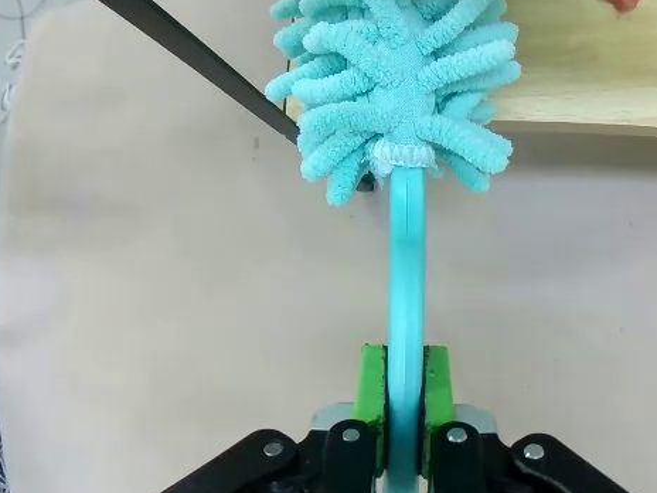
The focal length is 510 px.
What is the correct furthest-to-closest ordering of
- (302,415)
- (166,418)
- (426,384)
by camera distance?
1. (166,418)
2. (302,415)
3. (426,384)

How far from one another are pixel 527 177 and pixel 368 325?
0.514 ft

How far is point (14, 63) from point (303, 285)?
6.460 feet

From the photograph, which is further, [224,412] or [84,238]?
[84,238]

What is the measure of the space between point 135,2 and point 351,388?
0.318 meters

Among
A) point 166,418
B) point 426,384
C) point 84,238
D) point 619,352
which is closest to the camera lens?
point 426,384

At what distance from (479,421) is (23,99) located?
1.866 ft

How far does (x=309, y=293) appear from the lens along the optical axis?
0.384m

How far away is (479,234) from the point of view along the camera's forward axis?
1.153ft

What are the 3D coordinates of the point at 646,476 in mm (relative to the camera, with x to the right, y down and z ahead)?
(235, 178, 307)

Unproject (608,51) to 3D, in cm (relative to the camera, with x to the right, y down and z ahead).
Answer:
(11.8, -8.3, 18.4)

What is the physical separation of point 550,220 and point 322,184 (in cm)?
17.0

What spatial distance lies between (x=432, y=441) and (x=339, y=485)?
0.024m

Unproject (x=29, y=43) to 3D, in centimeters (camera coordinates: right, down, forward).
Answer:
(-35.3, -22.9, 49.2)

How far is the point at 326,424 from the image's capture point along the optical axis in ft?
0.372

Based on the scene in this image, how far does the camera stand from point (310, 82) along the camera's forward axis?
124 mm

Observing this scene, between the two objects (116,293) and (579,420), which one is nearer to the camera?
(579,420)

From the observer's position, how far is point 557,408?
330 millimetres

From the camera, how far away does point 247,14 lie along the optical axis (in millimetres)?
411

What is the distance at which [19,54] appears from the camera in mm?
1698

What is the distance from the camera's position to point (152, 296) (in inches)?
16.63

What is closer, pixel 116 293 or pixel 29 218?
pixel 116 293

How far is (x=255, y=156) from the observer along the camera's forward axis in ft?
1.314
